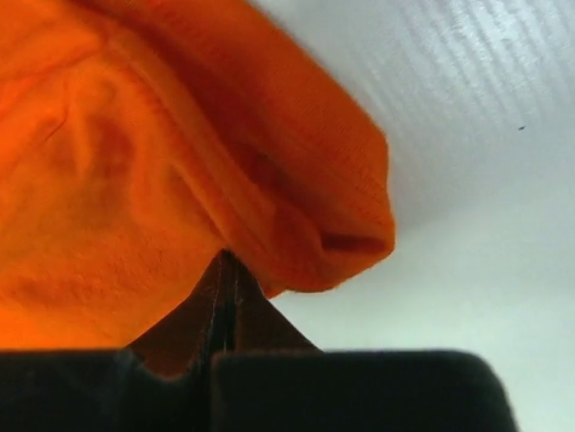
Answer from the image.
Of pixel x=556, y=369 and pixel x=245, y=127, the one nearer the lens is pixel x=245, y=127.
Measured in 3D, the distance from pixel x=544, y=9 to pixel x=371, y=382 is 99 millimeters.
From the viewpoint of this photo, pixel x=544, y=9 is 101 millimeters away.
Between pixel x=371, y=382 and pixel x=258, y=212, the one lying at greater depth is pixel x=258, y=212.
